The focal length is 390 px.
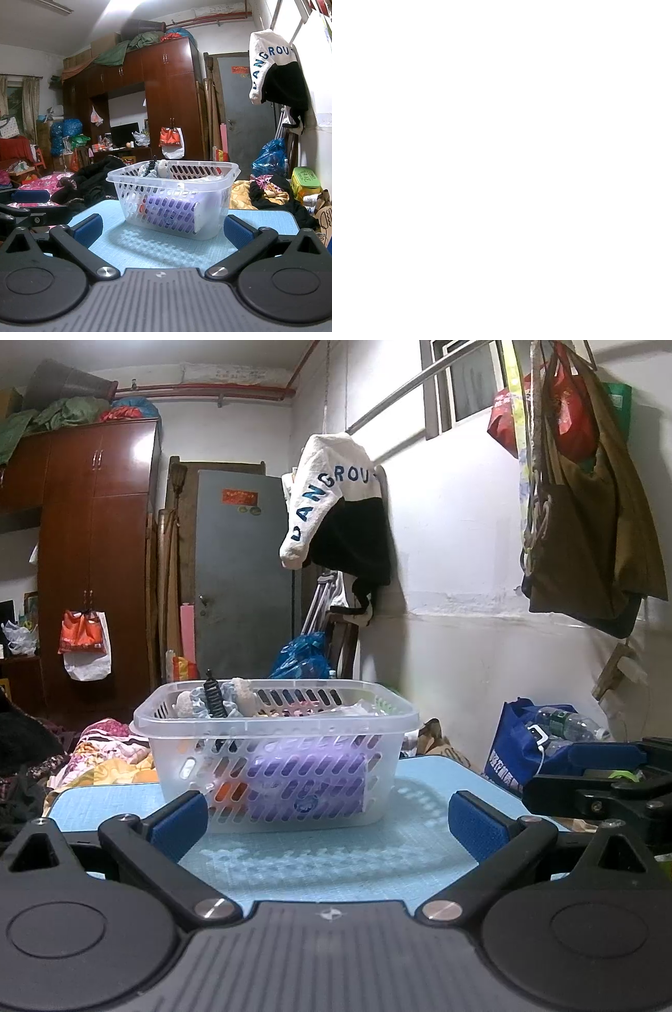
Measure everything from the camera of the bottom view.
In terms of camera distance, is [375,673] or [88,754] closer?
[88,754]

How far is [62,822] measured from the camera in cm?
33.0

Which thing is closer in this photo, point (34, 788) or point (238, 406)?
point (34, 788)

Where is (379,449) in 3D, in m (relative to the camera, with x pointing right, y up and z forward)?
(0.200, 1.041, 1.540)

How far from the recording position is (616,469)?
49.8cm

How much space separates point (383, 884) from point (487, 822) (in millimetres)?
231

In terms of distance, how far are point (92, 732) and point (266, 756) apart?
1156 millimetres

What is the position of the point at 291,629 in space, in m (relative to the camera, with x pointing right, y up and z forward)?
(-0.337, 0.353, 2.942)

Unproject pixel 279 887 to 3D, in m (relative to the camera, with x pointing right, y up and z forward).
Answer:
(-0.048, -0.177, 0.289)

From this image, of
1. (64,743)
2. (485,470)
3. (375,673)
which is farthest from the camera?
(375,673)

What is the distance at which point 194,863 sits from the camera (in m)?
0.306

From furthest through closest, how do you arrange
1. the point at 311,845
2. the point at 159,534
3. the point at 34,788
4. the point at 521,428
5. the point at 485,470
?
the point at 159,534 → the point at 485,470 → the point at 34,788 → the point at 521,428 → the point at 311,845

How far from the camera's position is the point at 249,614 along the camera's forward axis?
277.5cm

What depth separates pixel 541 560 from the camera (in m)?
0.595

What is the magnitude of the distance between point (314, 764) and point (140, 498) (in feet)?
7.984

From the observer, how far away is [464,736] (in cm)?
118.2

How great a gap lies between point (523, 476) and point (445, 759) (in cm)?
52.4

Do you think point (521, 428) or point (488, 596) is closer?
point (521, 428)

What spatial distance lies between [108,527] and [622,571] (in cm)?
255.5

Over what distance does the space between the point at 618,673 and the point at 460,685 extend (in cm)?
58.4

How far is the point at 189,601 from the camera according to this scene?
8.651ft

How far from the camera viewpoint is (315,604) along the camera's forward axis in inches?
84.35

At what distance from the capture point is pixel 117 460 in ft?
6.335
